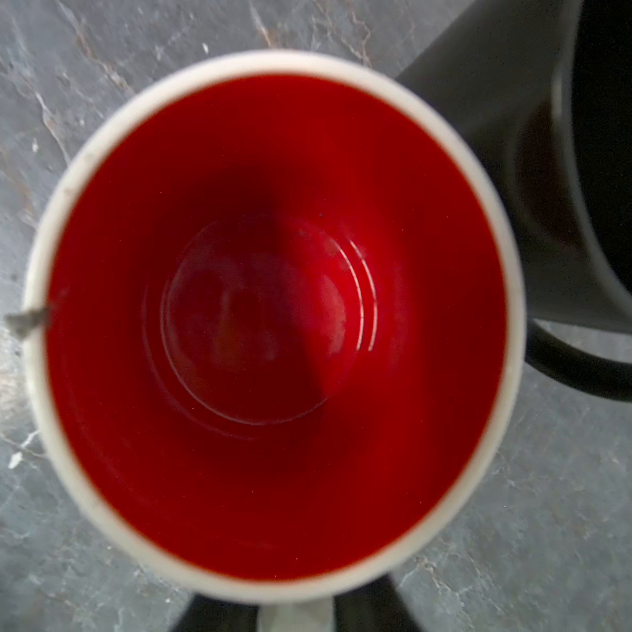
[request] How much do the fingers need to go left or right to get in line with the mug seen at [272, 354] in cm? Number only. Use signs: + is left.
[reply] +0.6
[request] From the wrist camera's point of view, how high or low is the mug seen at [272, 354] relative to the gripper's aim in cm? Number only. Count up as positive.
[reply] +1.7
[request] Along the approach axis, how far is the mug seen at [272, 354] ahead of the jaws in cm? Number only.
[reply] 4.7
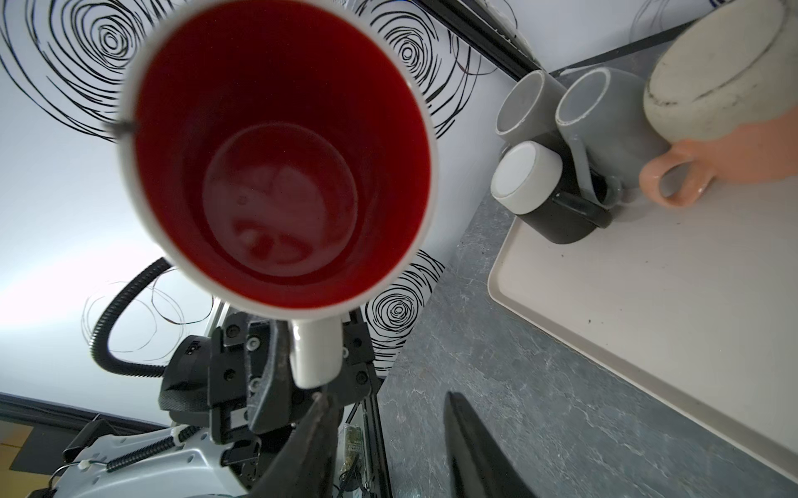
[request] How much do the fingers need to go left or right to get in line with the orange mug seen at [721, 96] in cm? Number only. Count left as positive.
[reply] -20.6
[request] From the wrist camera's point of view, how high or low is the grey mug seen at [613, 140] relative to the gripper's aim in cm? Number only. Use signs: + is up.
[reply] +5.4
[request] Along the approach axis, how far is the orange mug seen at [721, 96] ahead of the jaws in cm? Number only.
[reply] 12.8
